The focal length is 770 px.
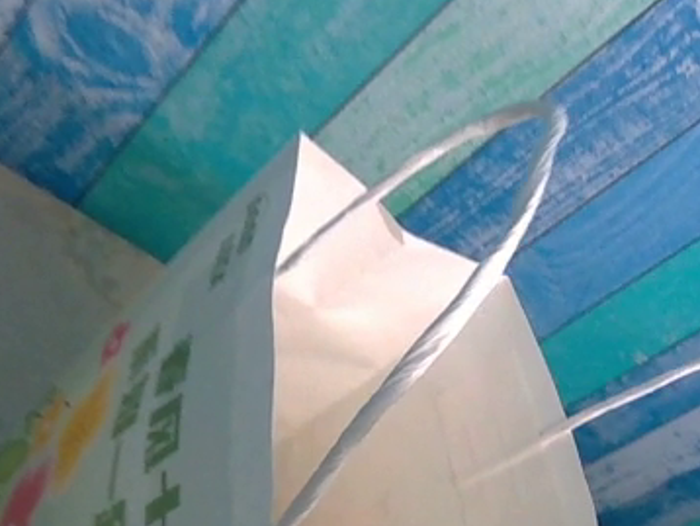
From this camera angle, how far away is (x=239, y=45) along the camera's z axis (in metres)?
0.502

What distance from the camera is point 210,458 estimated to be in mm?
188

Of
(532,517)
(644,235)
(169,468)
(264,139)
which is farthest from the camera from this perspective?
(644,235)

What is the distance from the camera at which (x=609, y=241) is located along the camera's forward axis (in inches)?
24.01

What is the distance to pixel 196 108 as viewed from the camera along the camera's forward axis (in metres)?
0.528

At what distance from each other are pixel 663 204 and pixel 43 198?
45.5 centimetres

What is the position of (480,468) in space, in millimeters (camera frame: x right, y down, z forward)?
(50, 79, 288)

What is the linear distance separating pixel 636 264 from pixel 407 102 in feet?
0.798

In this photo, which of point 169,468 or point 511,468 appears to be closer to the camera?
point 169,468

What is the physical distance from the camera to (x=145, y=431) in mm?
230

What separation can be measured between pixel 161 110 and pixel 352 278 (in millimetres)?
289

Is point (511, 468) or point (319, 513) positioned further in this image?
point (319, 513)

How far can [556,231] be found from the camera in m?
0.603

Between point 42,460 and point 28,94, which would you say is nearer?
point 42,460

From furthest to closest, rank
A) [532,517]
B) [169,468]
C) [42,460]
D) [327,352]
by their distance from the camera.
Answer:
[327,352] > [42,460] > [532,517] > [169,468]

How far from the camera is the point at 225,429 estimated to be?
0.188 metres

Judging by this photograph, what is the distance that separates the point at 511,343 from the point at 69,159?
375 mm

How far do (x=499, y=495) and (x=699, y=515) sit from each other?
718mm

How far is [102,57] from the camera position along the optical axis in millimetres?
503

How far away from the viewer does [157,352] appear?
0.254 metres

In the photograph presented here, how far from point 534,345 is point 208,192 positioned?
0.339 metres

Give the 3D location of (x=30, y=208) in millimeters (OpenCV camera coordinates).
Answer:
(-217, -37, 519)

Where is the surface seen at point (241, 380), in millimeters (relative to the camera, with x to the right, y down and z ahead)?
(-28, 30, 194)
